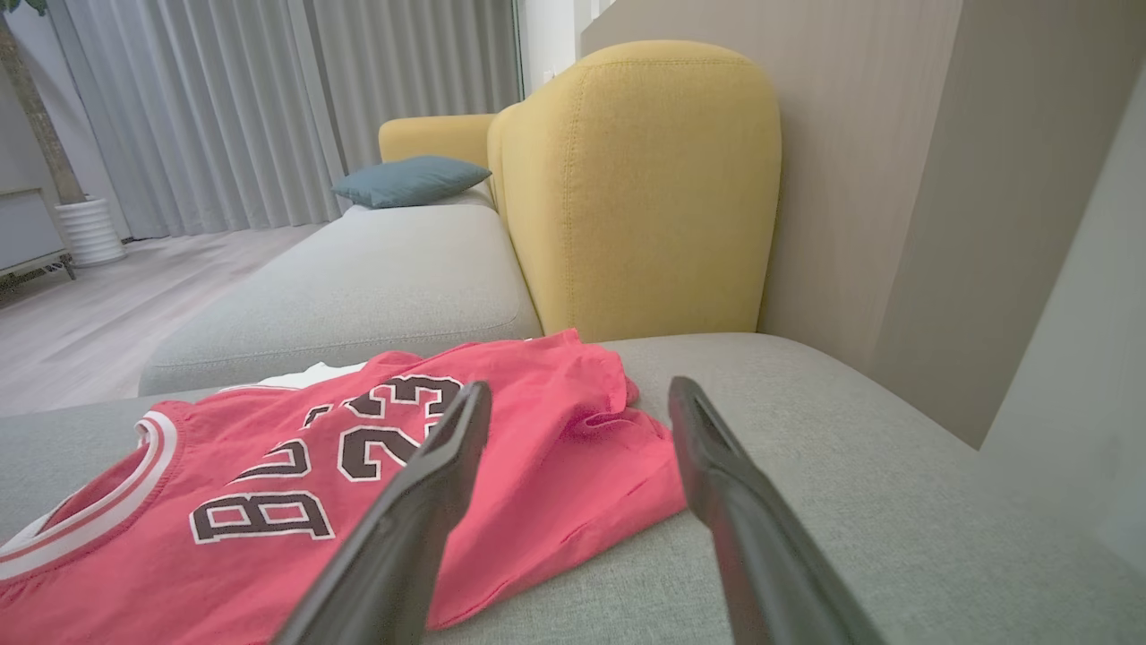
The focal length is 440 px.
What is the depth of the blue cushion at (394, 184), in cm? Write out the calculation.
Real size: about 54.6 cm
Edges: (341, 195), (485, 168)
Size in pixels = sqrt((485 - 341)^2 + (195 - 168)^2) = 147 px
Distance from the camera = focal length * real size / size in pixels = 440 * 54.6 / 147 = 163.4 cm
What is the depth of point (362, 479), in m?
0.265
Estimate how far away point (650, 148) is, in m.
0.503
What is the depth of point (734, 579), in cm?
7.0
